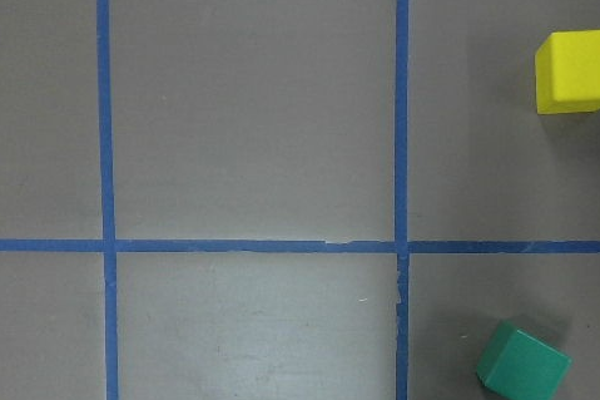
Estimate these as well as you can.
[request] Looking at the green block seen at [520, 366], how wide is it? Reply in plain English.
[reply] My estimate is 61 mm.
